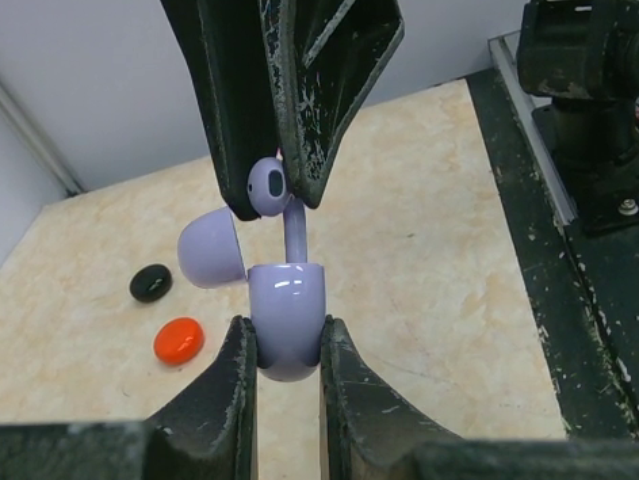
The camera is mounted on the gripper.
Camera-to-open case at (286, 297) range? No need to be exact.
about 13 centimetres
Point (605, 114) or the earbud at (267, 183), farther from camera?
point (605, 114)
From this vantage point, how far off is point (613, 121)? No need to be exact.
about 44 centimetres
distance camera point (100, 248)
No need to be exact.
about 70 centimetres
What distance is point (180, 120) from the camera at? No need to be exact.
about 84 centimetres
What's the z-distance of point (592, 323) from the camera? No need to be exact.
about 38 centimetres
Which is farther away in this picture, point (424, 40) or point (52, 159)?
point (52, 159)
